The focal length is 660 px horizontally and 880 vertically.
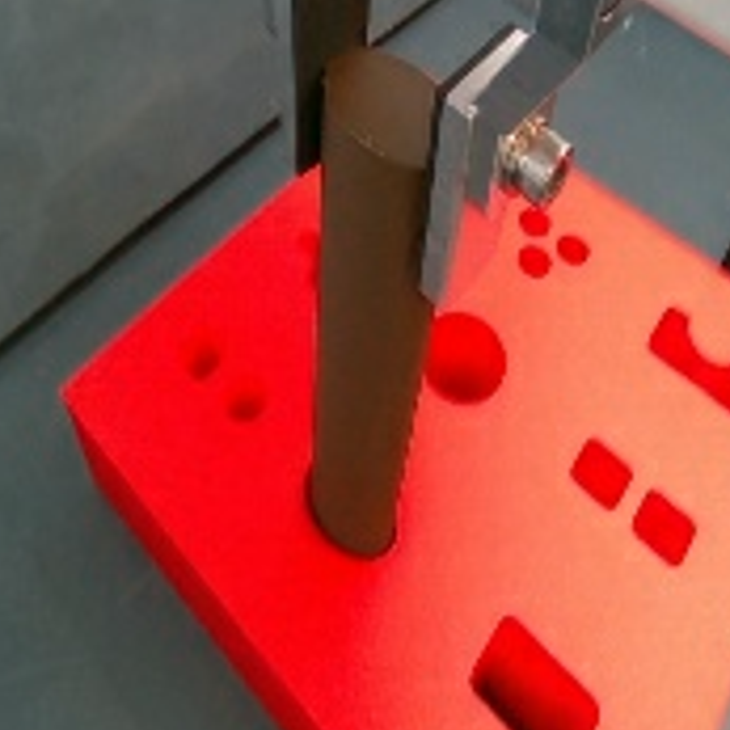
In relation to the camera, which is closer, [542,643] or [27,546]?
[542,643]

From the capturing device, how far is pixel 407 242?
0.472 ft

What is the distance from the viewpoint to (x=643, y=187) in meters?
0.40

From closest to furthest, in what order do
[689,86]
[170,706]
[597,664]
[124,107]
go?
[597,664] < [170,706] < [124,107] < [689,86]

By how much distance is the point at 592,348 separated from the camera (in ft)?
0.90

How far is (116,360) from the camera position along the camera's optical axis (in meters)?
0.26

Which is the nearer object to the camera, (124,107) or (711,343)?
(711,343)

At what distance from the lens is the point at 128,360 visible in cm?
25.8

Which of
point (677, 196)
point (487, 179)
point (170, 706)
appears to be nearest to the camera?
point (487, 179)

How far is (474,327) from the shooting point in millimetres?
281

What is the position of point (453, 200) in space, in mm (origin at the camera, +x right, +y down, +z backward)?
(16, -22, -120)

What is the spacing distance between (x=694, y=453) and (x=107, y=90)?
308mm

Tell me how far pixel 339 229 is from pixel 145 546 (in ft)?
0.55

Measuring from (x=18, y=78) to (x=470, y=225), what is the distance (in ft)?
0.94

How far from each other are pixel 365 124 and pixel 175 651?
18.5cm

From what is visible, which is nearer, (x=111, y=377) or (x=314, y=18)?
(x=314, y=18)

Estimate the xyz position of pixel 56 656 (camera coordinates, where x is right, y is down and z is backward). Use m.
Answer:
(-0.119, 0.084, -0.252)

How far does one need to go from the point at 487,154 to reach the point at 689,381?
0.21 meters

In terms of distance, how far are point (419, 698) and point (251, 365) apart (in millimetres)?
114

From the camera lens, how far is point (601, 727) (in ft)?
0.67

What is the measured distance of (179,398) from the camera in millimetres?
251

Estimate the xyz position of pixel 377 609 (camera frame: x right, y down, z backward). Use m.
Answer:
(0.004, 0.060, -0.218)

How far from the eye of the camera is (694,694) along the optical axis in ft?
0.69
